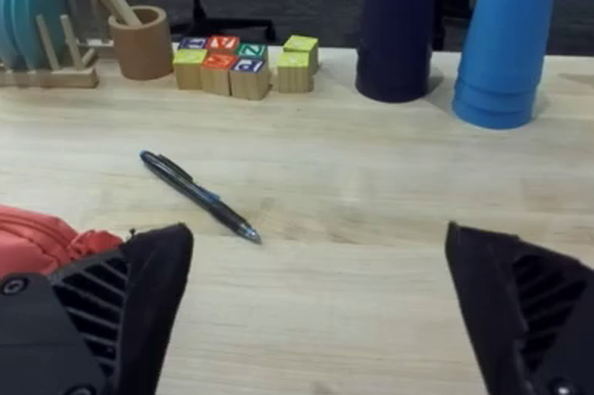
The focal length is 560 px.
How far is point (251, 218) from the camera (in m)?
0.422
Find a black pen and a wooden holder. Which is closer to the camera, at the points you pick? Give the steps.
Black pen: pixel (158, 163), depth ≈ 45.9 cm
Wooden holder: pixel (144, 43), depth ≈ 56.2 cm
Depths: 45.9 < 56.2
Answer: black pen
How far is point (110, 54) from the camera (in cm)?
61.9
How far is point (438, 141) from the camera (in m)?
0.498
